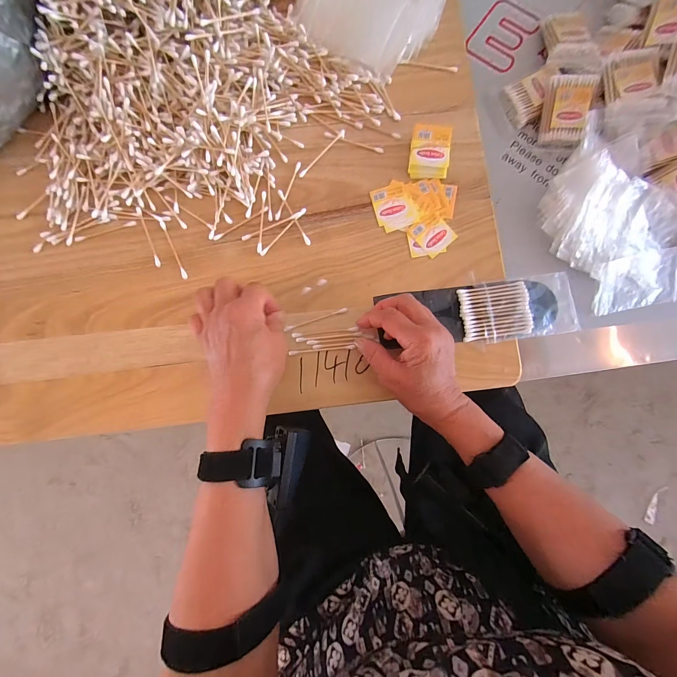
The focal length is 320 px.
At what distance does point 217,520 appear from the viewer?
0.774 feet

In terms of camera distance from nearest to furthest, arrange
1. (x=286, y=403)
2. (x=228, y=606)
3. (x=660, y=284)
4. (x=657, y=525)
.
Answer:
(x=228, y=606) → (x=286, y=403) → (x=660, y=284) → (x=657, y=525)

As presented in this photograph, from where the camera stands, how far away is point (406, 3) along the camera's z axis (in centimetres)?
33.8

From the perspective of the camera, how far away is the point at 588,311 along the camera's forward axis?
399 mm

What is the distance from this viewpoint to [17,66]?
31.3 centimetres

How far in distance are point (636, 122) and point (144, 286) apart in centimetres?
59.5

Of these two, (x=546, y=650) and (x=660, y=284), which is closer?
(x=546, y=650)

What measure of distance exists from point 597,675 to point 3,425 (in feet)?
1.760

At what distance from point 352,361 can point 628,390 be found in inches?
35.62

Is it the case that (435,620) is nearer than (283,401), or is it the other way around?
(435,620)

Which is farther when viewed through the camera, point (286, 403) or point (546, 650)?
point (286, 403)

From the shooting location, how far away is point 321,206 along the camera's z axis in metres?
0.361

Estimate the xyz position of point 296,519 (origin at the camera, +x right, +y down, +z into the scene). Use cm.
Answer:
(-4.6, 19.6, 34.6)

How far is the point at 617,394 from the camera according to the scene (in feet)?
2.763

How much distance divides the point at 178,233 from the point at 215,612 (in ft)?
1.145

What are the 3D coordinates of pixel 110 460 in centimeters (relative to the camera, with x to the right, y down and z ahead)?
(-60.5, 32.5, 84.6)

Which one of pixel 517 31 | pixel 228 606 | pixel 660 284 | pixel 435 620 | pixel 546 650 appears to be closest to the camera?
pixel 546 650

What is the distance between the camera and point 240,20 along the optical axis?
0.351m

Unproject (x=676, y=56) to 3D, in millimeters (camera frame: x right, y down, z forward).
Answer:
(374, -311, 352)

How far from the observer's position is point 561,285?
0.351 meters

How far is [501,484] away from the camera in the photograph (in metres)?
0.262

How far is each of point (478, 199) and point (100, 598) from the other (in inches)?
49.00

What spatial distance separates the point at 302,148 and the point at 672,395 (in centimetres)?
107.8
